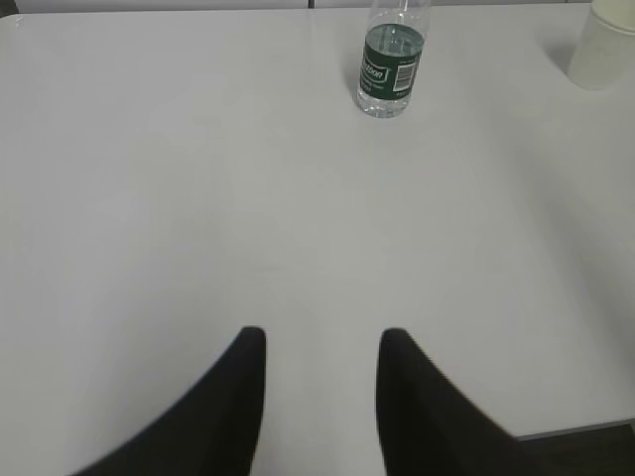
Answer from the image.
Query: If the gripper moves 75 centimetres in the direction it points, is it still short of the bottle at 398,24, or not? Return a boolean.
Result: false
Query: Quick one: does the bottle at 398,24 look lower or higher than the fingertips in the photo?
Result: In the photo, the bottle at 398,24 appears higher than the fingertips.
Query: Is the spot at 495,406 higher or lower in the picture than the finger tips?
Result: The spot at 495,406 is lower in the picture.
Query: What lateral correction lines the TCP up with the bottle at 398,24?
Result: Something like 6.2 centimetres right.
